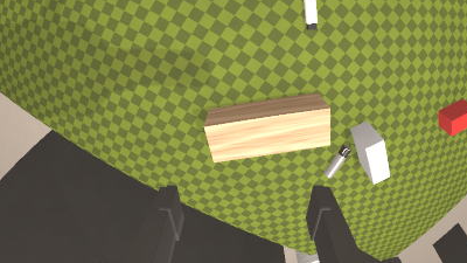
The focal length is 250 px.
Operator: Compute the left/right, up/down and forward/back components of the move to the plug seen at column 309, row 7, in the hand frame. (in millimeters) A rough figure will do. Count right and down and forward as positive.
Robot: [+67, -92, +176]
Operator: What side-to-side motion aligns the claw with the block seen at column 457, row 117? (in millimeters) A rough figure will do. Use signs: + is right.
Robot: +303
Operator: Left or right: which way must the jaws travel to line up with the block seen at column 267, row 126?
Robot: right
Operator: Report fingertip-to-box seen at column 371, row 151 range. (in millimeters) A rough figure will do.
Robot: 212
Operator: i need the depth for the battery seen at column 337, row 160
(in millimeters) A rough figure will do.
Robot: 316
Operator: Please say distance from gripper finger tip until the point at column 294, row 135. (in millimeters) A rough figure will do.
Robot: 156
